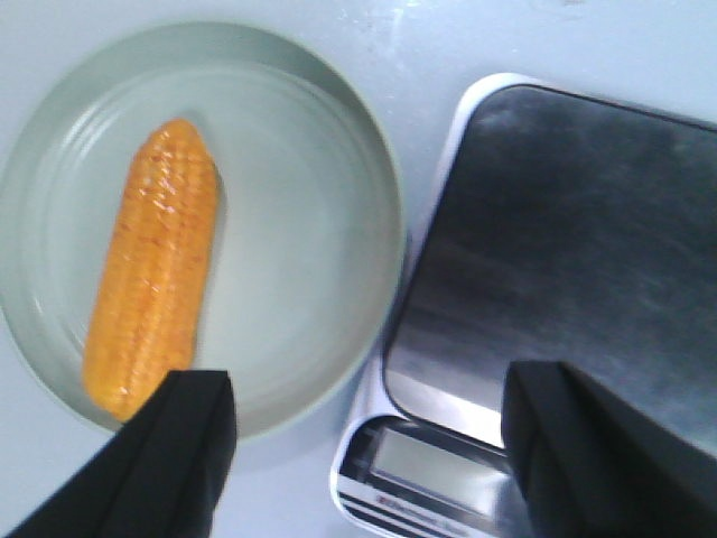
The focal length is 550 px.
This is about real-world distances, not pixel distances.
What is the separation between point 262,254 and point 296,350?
0.048 m

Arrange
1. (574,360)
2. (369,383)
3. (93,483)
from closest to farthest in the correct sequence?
(93,483)
(574,360)
(369,383)

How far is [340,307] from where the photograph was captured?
255 mm

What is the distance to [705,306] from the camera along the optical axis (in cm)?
20.9

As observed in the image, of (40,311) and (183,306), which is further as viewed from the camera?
(40,311)

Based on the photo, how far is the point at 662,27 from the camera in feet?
0.810

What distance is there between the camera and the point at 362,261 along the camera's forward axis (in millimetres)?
252

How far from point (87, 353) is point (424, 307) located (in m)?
0.145

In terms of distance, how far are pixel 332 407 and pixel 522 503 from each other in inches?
3.68

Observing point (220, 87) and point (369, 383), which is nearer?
point (369, 383)

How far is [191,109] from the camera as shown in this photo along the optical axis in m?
0.271

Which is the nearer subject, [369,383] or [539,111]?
[539,111]

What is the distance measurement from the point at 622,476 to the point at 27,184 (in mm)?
281

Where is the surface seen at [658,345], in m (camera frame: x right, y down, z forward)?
(0.115, 0.034, 0.212)

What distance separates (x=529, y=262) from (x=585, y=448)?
0.139 metres

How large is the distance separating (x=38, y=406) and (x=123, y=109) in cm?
16.0

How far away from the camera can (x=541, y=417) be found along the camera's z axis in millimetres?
94

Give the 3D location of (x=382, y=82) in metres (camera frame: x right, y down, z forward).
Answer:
(0.013, -0.083, 0.265)

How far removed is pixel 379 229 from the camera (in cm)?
24.7

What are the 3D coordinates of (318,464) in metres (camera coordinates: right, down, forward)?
(-0.018, 0.101, 0.269)

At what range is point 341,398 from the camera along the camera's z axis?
26.7 centimetres

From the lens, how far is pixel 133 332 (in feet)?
0.764

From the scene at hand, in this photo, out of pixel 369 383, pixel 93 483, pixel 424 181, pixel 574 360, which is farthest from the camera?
pixel 424 181
